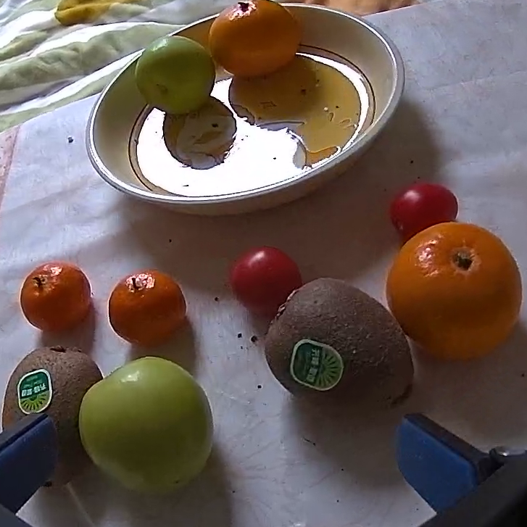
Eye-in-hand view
<question>Suppose a caption reads 'the green apple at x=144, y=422 appears on the right side of the large orange at x=454, y=281'. Is the caption in error?
a: no
b: yes</question>
<answer>b</answer>
<question>If y coordinates were measured upward from the bottom edge of the photo, which of the large orange at x=454, y=281 or the green apple would have the larger y?
a: the large orange
b: the green apple</question>
<answer>a</answer>
<question>Using screen coordinates where y increases downward, is the dy needed to move a cursor from the large orange at x=454, y=281 to the green apple positive or negative?
a: negative
b: positive</question>
<answer>b</answer>
<question>Moving a pointer leftward across the image, is the large orange at x=454, y=281 reached after the green apple?
a: yes
b: no</question>
<answer>b</answer>
